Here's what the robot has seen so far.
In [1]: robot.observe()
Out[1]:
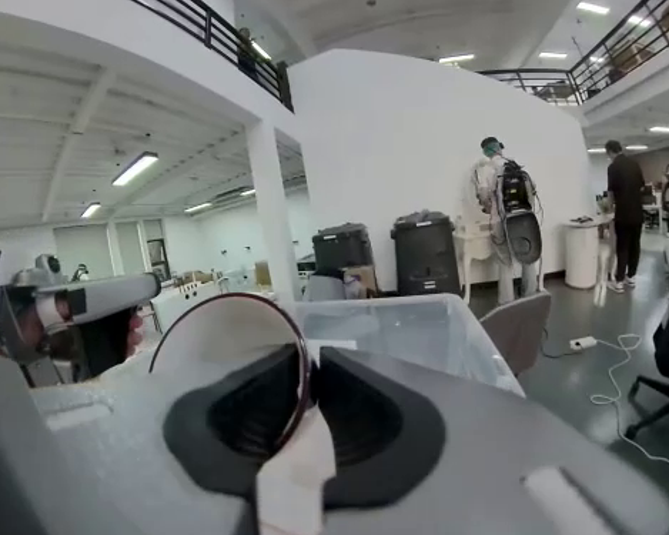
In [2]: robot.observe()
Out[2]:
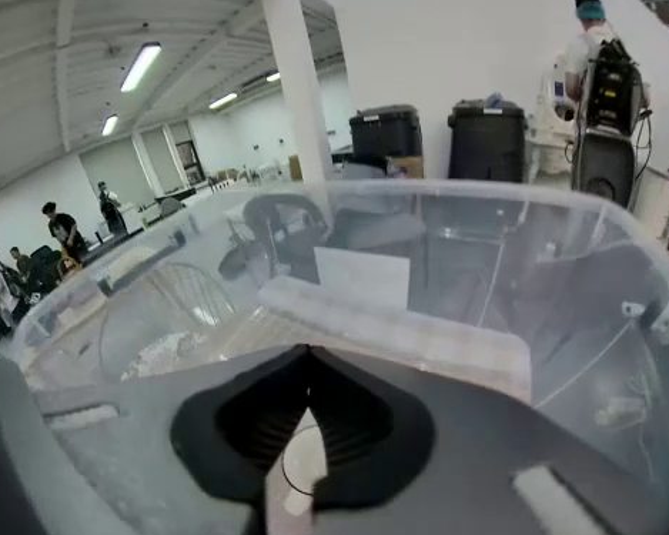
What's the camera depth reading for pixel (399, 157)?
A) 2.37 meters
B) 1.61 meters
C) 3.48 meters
B
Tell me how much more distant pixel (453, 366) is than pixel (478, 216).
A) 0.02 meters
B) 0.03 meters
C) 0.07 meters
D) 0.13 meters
D
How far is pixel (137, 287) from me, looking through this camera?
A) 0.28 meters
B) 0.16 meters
A
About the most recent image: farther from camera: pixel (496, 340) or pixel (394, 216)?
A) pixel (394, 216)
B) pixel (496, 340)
B
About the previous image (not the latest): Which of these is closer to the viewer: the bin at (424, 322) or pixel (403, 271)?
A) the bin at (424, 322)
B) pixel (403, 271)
A
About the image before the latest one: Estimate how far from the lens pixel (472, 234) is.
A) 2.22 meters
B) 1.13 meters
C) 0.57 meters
A
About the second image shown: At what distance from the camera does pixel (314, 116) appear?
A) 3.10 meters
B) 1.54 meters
B
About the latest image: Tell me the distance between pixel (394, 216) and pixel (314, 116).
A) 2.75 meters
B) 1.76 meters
B
